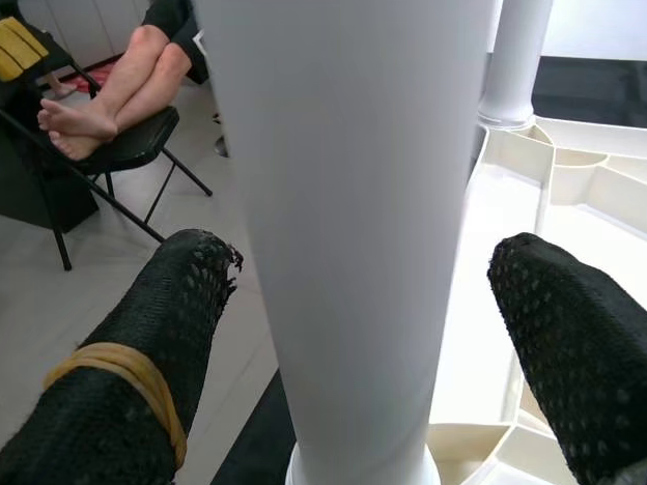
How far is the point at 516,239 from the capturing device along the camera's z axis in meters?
0.096

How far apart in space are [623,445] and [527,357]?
2.4 centimetres

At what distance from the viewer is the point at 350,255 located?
7.3 cm

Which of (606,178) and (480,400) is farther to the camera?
(606,178)

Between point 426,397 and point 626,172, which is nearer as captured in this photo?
point 426,397

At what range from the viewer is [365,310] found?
0.081m

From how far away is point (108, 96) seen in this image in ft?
3.712

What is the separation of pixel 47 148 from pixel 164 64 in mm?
416

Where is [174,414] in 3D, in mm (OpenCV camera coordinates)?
(-22, 26, 64)

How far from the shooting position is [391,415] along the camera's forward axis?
103 millimetres

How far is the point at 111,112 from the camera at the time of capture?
44.57 inches

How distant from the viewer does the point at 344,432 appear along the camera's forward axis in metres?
0.107

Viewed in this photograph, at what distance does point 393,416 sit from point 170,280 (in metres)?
0.064

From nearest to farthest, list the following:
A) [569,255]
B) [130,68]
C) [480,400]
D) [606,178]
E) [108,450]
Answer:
[108,450] → [569,255] → [480,400] → [606,178] → [130,68]

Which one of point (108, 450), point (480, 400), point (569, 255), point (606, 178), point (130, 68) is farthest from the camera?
point (130, 68)

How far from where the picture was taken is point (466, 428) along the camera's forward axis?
0.156 metres

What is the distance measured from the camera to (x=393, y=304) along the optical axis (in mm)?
83

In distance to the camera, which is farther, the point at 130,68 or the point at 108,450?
the point at 130,68

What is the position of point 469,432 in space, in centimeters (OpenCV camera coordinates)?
(5.3, 7.0, 15.7)

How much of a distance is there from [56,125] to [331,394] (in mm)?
1165

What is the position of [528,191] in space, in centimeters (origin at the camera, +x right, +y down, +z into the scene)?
(15.3, -3.9, 31.5)

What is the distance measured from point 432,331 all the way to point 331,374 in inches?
0.99

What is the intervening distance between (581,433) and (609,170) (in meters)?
0.302
